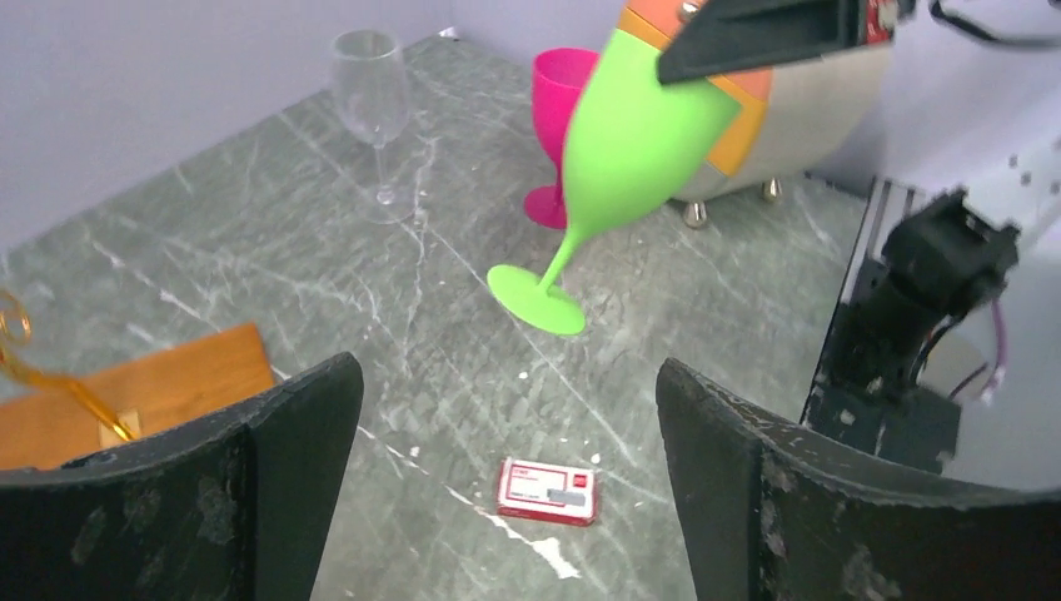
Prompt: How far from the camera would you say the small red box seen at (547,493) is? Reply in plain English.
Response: 39.0 centimetres.

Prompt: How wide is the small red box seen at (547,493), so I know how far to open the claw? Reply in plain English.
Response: About 3.9 centimetres.

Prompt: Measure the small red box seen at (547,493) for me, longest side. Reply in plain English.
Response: Maybe 7.2 centimetres.

